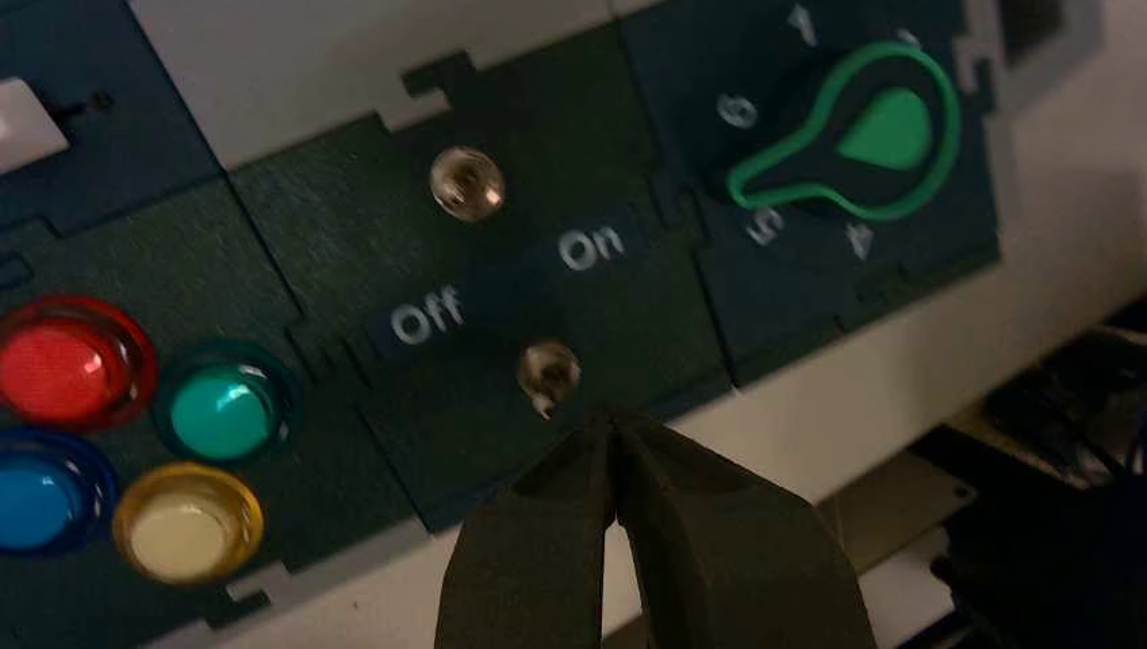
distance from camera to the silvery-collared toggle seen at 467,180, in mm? About 146 mm.
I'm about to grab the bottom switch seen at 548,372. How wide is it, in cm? Around 1.8 cm, I'd say.
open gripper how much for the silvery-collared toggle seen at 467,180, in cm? 1.8 cm wide.
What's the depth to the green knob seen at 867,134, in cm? Depth: 14.6 cm.
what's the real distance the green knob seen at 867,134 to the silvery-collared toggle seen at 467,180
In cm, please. Estimated: 10.1 cm.
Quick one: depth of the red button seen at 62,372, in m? Approximately 0.128 m.
